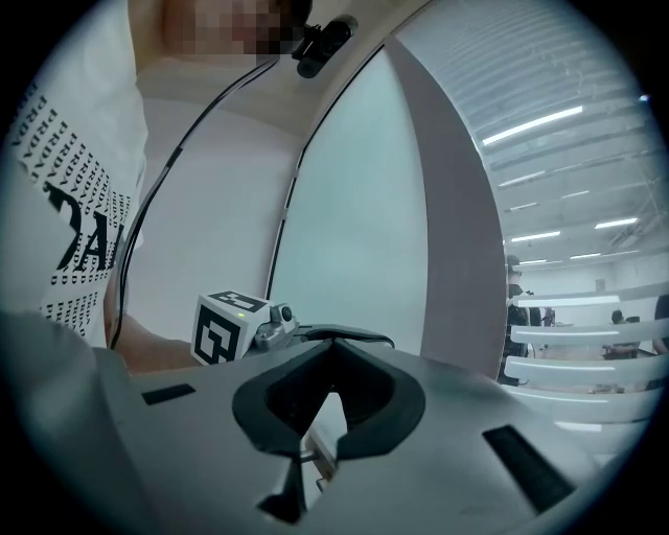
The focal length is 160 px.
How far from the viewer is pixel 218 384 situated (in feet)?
0.151

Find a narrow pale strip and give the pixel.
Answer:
(316, 444)
